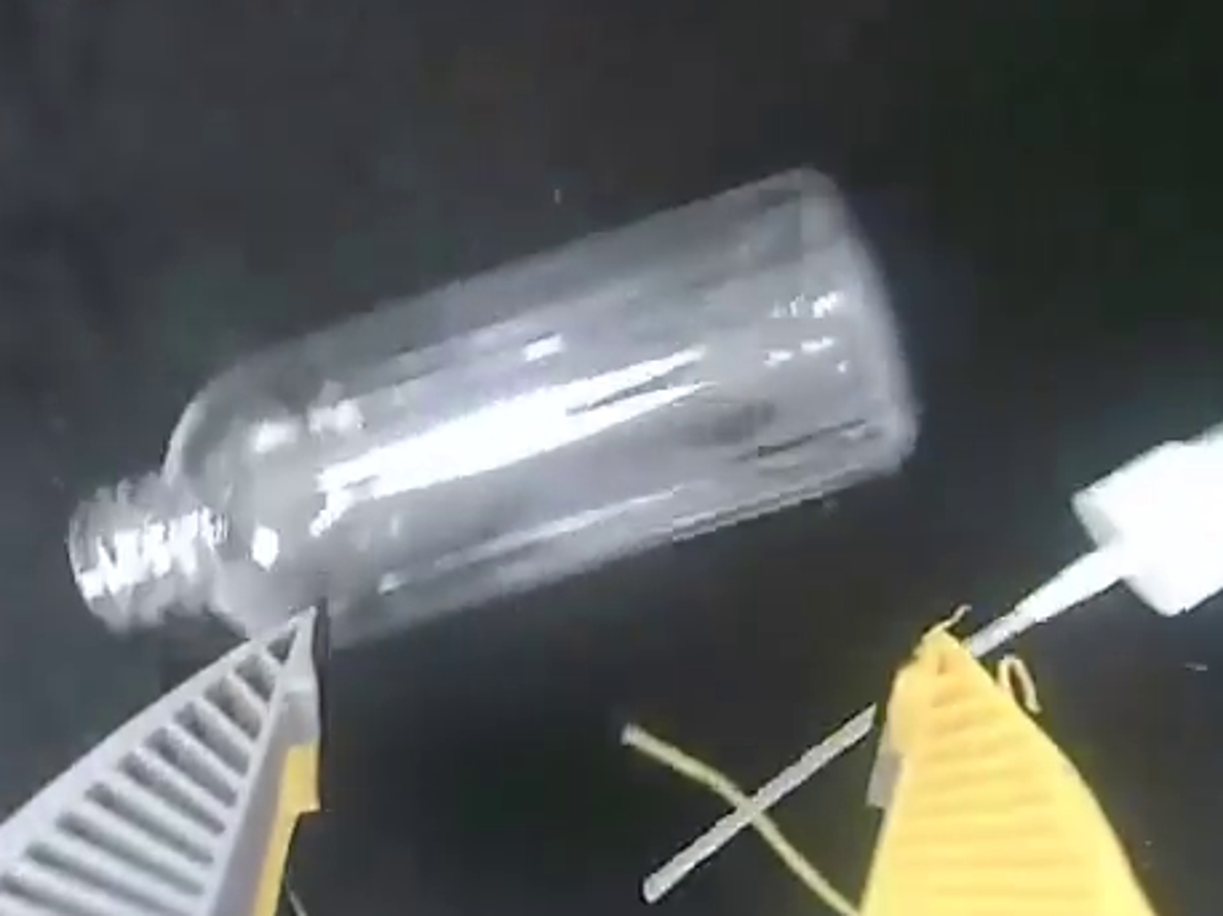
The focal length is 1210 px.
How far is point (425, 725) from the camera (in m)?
0.220
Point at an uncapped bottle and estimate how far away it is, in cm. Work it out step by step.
Location: (532, 409)
Edge pixels: (76, 576), (889, 305)
Size in the image = sqrt((889 - 76)^2 + (576 - 305)^2) = 857 px
True size: about 13.8 cm
Depth = focal length * true size / size in the image = 1210 * 13.8 / 857 = 19.5 cm
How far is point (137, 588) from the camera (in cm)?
20.5
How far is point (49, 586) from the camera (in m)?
0.205
